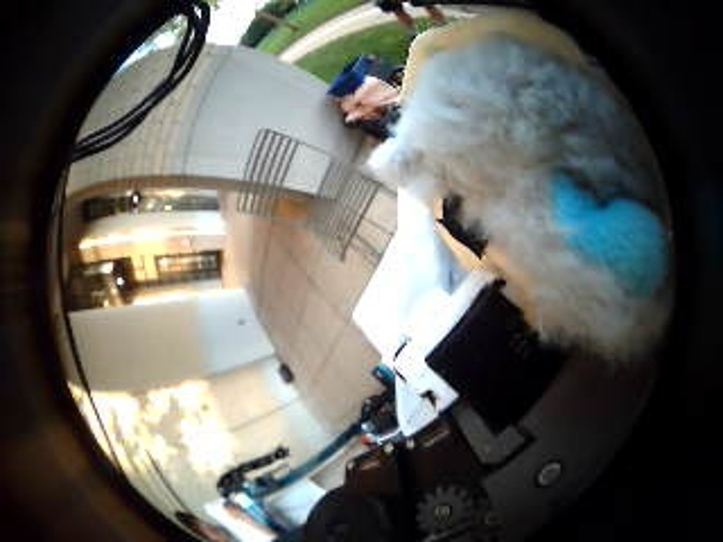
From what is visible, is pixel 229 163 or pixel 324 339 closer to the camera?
pixel 229 163

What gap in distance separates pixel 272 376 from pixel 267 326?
93.0 centimetres

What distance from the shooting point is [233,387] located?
200.0 centimetres

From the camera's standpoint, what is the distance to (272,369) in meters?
2.63

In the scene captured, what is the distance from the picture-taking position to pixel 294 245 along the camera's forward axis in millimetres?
2034

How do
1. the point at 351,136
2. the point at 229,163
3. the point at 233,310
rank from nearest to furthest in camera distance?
1. the point at 229,163
2. the point at 351,136
3. the point at 233,310

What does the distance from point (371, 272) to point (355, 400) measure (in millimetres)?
1475

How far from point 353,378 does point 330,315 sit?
70.8 centimetres

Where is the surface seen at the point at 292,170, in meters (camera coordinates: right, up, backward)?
(-0.478, 0.665, -1.042)

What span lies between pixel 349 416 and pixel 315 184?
8.452 feet

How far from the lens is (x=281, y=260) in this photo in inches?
90.49

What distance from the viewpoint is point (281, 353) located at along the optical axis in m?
2.67

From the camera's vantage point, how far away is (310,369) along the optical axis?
2085 millimetres

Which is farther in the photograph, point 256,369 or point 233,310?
point 233,310

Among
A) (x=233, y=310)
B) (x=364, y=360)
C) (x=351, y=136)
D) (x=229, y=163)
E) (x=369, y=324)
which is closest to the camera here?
(x=369, y=324)

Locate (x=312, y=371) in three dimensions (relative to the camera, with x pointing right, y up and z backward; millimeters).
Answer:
(-663, -1424, -2059)

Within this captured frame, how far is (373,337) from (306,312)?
71.51 inches

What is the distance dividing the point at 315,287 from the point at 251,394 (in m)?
2.29

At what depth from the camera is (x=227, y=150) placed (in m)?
0.67

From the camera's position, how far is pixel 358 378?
5.056ft

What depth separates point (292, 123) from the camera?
81.9 centimetres

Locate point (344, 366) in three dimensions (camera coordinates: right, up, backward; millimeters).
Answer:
(-182, -1056, -1646)

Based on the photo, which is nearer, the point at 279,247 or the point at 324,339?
the point at 324,339
